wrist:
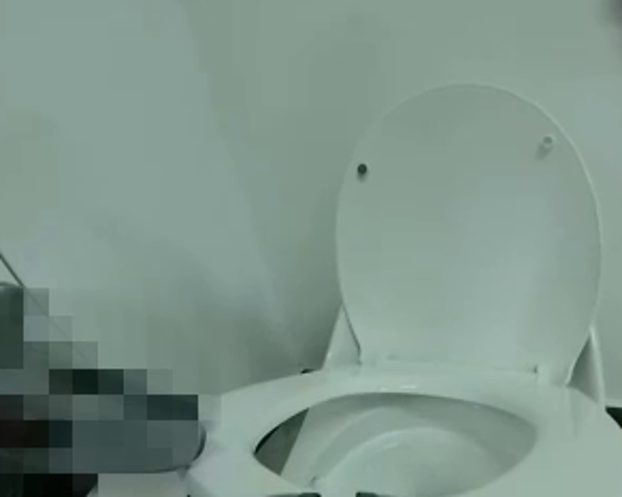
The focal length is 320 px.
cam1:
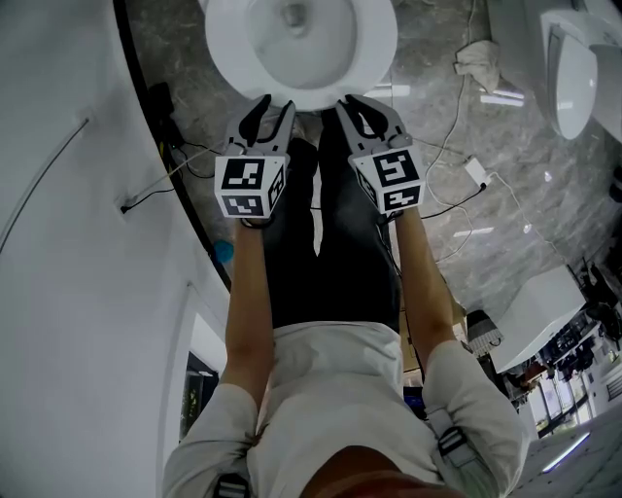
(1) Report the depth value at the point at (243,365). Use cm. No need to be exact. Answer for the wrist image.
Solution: That's 95 centimetres.
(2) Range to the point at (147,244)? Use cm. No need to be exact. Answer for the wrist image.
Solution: Its depth is about 78 centimetres.
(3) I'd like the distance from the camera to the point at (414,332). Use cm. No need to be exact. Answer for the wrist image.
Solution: Approximately 47 centimetres.
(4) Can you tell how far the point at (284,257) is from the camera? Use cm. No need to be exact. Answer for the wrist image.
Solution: Close to 101 centimetres.
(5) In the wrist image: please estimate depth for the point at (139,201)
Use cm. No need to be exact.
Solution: Approximately 77 centimetres.
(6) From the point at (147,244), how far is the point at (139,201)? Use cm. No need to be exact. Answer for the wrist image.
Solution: About 10 centimetres.
